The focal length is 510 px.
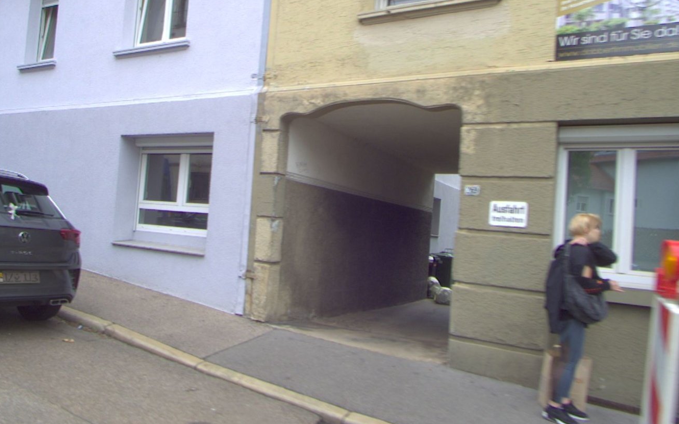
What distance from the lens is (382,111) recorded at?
652 centimetres

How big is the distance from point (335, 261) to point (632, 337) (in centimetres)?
409

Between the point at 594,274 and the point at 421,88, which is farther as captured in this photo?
the point at 421,88

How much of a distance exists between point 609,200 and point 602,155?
17.6 inches

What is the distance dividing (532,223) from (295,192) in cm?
300

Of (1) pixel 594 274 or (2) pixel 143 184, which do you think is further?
(2) pixel 143 184

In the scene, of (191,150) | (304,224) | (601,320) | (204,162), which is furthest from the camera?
(204,162)

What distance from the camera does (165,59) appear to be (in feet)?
24.5

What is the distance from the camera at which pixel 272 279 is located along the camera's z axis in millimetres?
6371

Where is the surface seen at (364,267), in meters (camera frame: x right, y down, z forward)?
(0.41, 0.93, 9.09)

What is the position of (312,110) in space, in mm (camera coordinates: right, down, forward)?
(-335, -1182, 6183)

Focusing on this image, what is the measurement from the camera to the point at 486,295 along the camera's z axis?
5.24 meters

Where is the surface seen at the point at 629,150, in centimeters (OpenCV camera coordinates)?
(272, -57, 513)

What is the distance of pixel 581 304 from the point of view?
4156 millimetres

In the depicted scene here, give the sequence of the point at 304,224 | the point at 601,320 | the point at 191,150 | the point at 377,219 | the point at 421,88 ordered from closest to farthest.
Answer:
the point at 601,320 < the point at 421,88 < the point at 304,224 < the point at 191,150 < the point at 377,219

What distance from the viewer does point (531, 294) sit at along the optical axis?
5089mm

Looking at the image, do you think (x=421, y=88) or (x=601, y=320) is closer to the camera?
(x=601, y=320)

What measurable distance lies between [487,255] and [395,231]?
510 centimetres

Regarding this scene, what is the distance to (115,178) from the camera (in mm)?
7667

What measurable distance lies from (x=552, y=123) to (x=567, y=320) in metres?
1.84

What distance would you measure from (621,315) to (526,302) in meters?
0.84

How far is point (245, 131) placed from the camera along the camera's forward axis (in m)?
6.62

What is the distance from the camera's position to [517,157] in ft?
17.0
